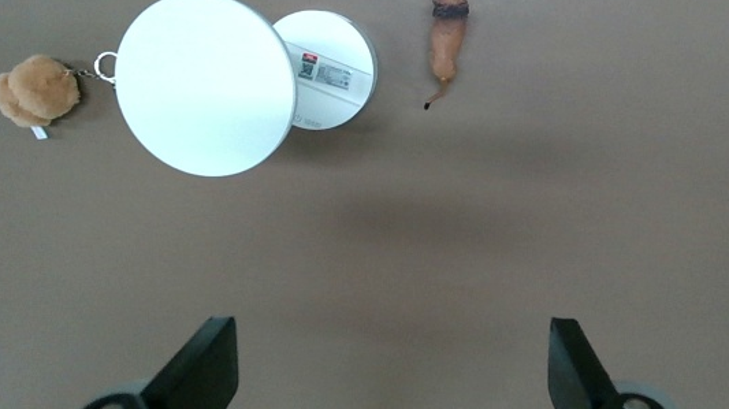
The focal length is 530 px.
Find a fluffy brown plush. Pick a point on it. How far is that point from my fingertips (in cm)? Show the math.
Where the fingertips would meet: pixel (395, 330), depth ≈ 16.4 cm
Fluffy brown plush: pixel (33, 93), depth ≈ 51.5 cm
Forward = object depth - fingertip depth = 51.5 - 16.4 = 35.1 cm
Right of the fingertips ≈ -37.7 cm
Down from the fingertips ≈ -9.8 cm
Straight-line distance = √(forward² + right² + down²) = √(35.1² + (-37.7)² + (-9.8)²) = 52.4 cm
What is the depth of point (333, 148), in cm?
56.5
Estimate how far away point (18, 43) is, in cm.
54.9
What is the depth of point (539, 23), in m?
0.536
